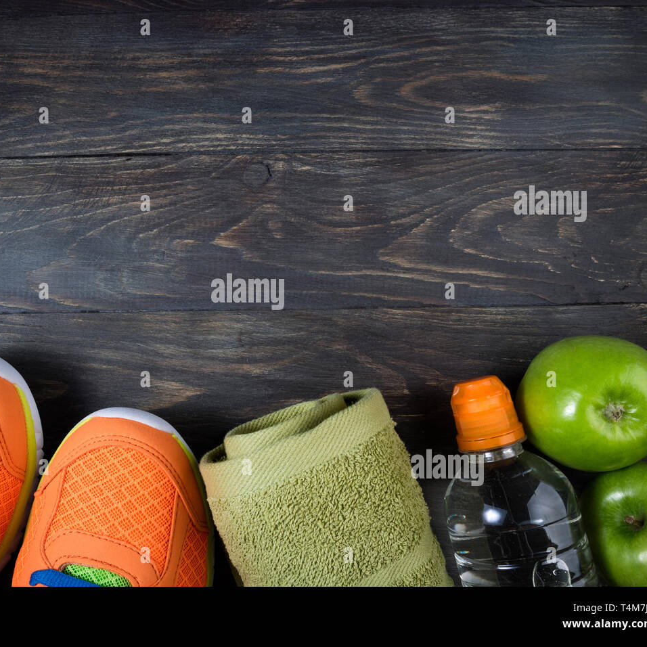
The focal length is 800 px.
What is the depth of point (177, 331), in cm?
43.0
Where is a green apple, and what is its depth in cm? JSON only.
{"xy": [595, 403], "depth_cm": 37.9}
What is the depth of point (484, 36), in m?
0.43
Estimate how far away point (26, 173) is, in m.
0.43
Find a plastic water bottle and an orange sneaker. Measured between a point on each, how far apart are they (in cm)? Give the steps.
Plastic water bottle: at (509, 500), depth ≈ 41.1 cm
Orange sneaker: at (118, 509), depth ≈ 39.4 cm
Offset in the image plane ≈ 19.7 cm
Depth offset = 41.1 - 39.4 = 1.7 cm
Distance = sqrt(offset in the image plane^2 + depth offset^2) = sqrt(19.7^2 + 1.7^2) = 19.8 cm
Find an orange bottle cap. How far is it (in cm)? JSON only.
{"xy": [484, 415], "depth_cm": 38.1}
